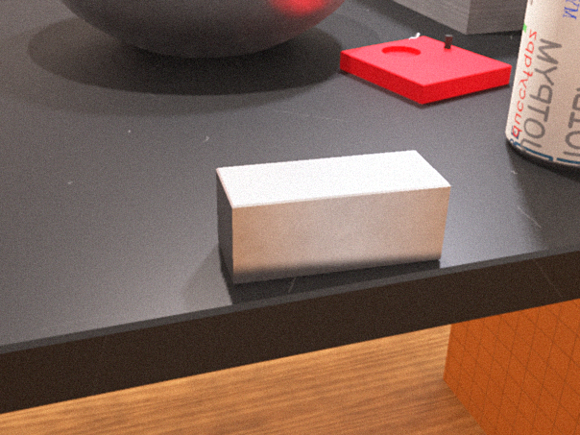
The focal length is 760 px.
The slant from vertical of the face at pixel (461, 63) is 90°.
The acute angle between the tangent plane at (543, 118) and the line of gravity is 0°.
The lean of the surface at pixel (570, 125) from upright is 0°.
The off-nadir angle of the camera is 62°.
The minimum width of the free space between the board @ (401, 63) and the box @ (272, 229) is 15.8 cm.
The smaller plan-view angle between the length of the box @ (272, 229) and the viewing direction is 75°.
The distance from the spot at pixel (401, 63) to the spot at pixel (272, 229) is 26.3 cm.
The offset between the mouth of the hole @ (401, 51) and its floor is 0.4 cm.
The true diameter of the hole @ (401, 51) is 2.8 cm.
